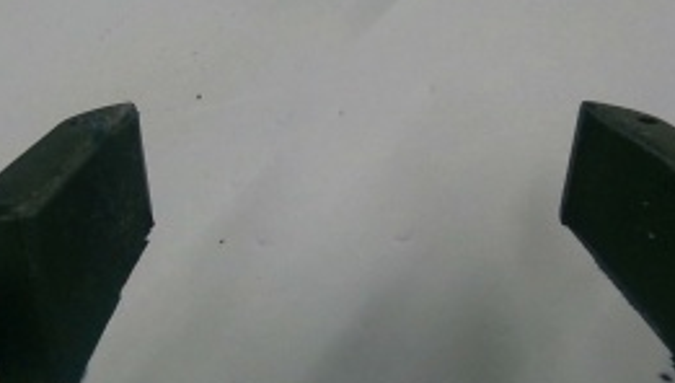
Q: Estimate the distance from the camera to the point at (518, 366). Report lengths in m. Digits only.
A: 0.115
Q: Give me the depth of the point at (378, 273). Report lengths in m. Digits only.
A: 0.134
Q: Check which of the point at (588, 319) and the point at (272, 3) is farther from the camera.
A: point at (272, 3)
Q: Between the point at (104, 169) and the point at (321, 34), what's closest to the camera?
A: point at (104, 169)
Q: For this image, determine the depth of the point at (177, 187). Report lengths in m. Digits only.
A: 0.164
